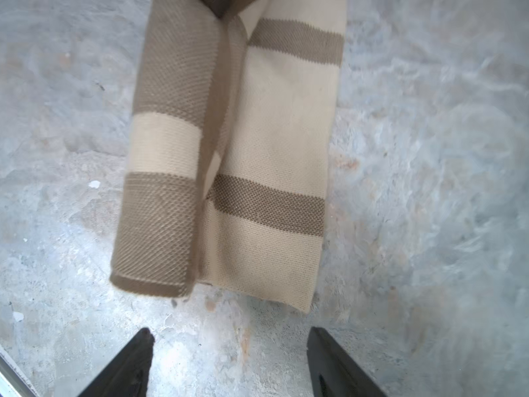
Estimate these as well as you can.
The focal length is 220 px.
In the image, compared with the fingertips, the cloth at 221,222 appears higher.
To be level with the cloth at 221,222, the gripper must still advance 10.9 cm.
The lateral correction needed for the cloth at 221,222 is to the left.
